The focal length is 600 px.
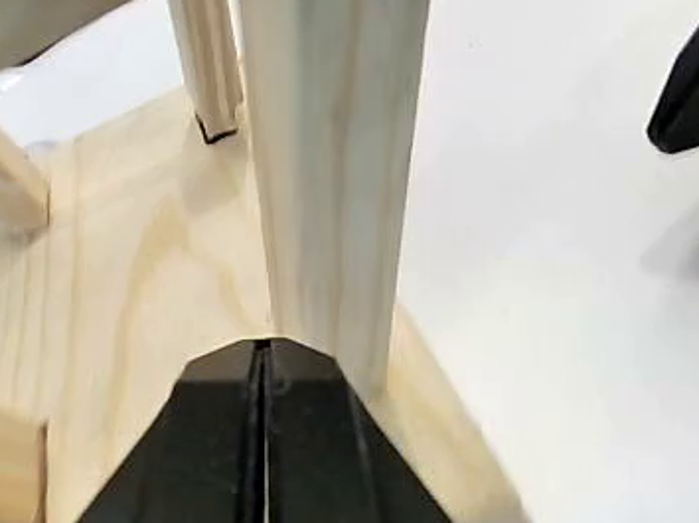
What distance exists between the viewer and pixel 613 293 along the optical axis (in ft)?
0.581

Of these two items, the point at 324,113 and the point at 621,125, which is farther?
the point at 621,125

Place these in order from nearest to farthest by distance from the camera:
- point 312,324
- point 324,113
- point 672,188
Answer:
point 324,113 < point 312,324 < point 672,188

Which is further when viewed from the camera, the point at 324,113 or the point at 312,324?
the point at 312,324

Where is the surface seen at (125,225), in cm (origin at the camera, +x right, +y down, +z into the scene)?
(-8.4, -1.4, 21.8)

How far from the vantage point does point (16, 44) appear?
75 mm

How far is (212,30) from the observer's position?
0.731ft

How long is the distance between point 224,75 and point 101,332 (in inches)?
4.45

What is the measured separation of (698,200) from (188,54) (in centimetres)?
17.7

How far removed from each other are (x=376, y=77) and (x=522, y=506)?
0.334 ft

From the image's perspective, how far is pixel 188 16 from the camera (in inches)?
8.59

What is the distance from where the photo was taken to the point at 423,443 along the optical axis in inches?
5.44

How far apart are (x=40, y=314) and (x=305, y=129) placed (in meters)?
0.154

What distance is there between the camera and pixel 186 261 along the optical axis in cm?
19.6

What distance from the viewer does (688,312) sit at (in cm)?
16.7

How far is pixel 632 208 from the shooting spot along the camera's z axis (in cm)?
19.9

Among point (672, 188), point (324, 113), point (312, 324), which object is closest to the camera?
point (324, 113)

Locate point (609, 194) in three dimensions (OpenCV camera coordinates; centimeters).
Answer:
(7.9, -2.0, 20.5)

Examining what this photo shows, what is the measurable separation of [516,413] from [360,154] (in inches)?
3.65

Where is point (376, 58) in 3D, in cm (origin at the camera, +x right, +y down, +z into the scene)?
(0.3, -2.6, 8.1)

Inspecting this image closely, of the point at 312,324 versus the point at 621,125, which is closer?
the point at 312,324

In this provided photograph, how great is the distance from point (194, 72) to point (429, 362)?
14.8 cm

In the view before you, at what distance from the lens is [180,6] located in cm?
21.7
